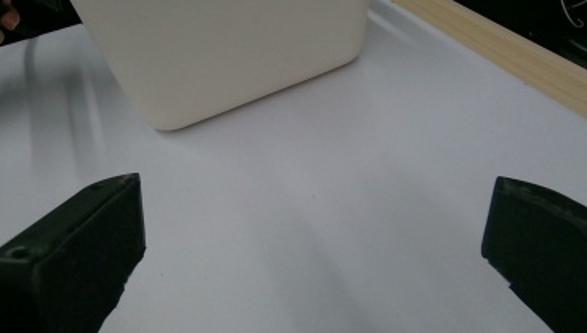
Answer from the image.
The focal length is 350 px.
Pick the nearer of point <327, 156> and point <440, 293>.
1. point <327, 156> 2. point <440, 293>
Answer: 2.
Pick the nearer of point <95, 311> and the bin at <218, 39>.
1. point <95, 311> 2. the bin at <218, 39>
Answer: 1.
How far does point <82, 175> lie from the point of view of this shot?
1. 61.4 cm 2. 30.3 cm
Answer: 2.
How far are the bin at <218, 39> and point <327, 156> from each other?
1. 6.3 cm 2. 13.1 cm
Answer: 2.
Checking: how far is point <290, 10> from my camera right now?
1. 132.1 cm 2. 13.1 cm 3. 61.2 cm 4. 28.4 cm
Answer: 4.
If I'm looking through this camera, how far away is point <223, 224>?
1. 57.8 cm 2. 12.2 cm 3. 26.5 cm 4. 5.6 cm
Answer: 3.
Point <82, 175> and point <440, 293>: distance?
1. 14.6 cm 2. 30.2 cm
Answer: 2.
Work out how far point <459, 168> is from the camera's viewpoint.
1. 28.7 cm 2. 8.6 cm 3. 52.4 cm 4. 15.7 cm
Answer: 1.
